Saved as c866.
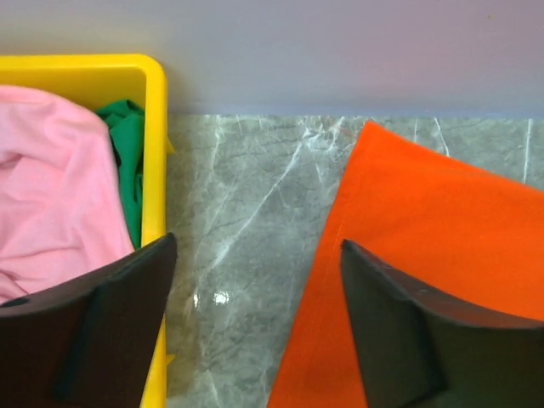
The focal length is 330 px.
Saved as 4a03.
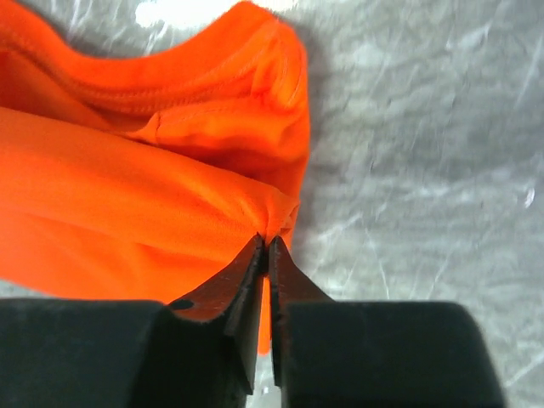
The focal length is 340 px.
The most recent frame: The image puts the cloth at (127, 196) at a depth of 6.0 inches.
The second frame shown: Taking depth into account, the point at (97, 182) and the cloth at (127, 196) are 0.6 inches apart.
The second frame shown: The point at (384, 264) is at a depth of 8.2 inches.
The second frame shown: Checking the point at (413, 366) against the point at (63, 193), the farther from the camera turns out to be the point at (63, 193).
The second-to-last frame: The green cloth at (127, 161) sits 8.1 inches from the camera.
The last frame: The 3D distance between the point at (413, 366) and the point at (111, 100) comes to 7.9 inches.
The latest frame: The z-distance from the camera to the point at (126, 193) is 6.0 inches.
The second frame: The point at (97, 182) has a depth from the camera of 6.0 inches.
